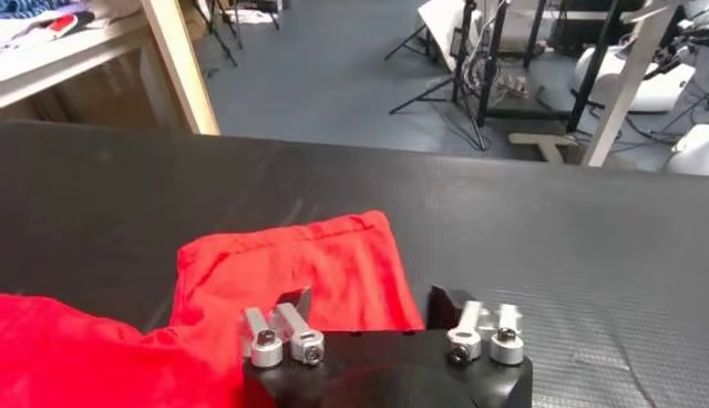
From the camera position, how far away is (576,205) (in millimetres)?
282

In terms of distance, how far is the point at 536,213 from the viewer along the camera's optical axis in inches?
10.91

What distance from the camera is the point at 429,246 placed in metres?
0.254

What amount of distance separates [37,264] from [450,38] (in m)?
2.882

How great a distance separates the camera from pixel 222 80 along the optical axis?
271.4 centimetres

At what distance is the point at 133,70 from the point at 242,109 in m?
1.442

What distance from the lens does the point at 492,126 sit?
2.001 meters

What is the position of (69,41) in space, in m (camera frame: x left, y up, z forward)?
(0.568, 0.333, 0.714)

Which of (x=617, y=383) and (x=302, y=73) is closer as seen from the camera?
(x=617, y=383)

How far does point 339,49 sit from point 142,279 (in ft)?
10.829

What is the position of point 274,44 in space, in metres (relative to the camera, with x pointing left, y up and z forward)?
(0.760, 1.523, 3.350)

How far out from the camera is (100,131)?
39.9cm

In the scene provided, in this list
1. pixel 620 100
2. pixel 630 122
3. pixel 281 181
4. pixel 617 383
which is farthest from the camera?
pixel 630 122

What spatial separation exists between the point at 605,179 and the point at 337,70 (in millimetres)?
2717

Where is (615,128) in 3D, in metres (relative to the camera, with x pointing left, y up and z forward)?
(-0.902, 0.286, 1.258)

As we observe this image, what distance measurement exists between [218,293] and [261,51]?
11.033 feet

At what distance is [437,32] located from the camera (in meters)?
2.590

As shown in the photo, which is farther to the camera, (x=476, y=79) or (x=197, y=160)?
(x=476, y=79)

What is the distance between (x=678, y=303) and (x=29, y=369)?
36.7 centimetres

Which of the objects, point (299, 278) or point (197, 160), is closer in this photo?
point (299, 278)

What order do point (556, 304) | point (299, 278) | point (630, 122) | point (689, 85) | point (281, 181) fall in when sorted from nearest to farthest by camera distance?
point (556, 304) < point (299, 278) < point (281, 181) < point (630, 122) < point (689, 85)

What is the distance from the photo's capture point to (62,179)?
331 millimetres

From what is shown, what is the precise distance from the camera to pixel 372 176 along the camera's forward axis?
0.319 m
